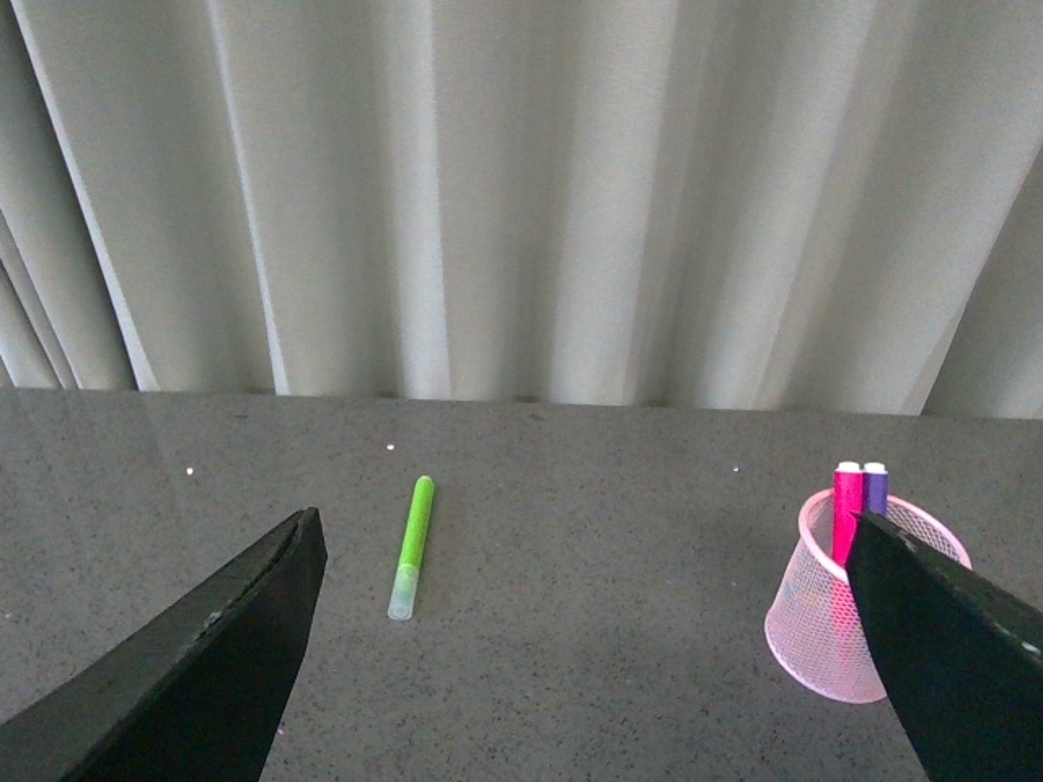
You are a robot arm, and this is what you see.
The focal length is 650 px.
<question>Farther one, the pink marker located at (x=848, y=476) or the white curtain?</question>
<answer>The white curtain.</answer>
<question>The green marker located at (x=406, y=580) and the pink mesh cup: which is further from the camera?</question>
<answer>The green marker.</answer>
